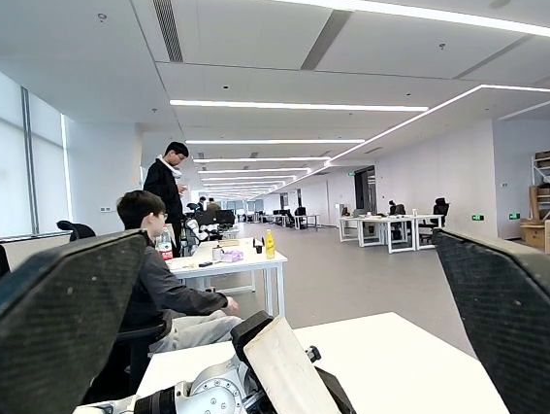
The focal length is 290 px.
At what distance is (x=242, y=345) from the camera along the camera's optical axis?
28.0cm

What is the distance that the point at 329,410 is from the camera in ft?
0.803

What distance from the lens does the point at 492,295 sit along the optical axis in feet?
0.219

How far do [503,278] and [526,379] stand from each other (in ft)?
0.067

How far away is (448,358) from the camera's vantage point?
626 millimetres

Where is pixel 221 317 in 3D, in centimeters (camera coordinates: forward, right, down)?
(134.4, -24.6, 50.9)

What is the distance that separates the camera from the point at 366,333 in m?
0.785

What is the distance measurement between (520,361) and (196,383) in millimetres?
333

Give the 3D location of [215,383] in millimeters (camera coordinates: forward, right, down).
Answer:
(307, -63, 187)

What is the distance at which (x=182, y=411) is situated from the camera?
11.77 inches

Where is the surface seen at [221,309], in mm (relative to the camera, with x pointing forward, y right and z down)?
(1358, -248, 478)

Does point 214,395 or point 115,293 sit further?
point 214,395

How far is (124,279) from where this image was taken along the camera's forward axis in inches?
3.25

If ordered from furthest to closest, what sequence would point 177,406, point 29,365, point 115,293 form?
point 177,406, point 115,293, point 29,365

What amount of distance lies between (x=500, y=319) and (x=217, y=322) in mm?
1378

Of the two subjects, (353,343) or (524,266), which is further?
(353,343)

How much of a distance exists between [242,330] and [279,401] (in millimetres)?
73

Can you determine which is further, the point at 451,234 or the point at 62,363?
the point at 451,234

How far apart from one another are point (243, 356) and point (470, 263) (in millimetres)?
236

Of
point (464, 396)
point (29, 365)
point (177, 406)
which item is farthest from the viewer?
point (464, 396)

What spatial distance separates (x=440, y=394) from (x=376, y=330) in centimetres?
28.2

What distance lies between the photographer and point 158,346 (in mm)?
1181

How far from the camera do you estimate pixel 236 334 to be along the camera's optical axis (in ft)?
0.963
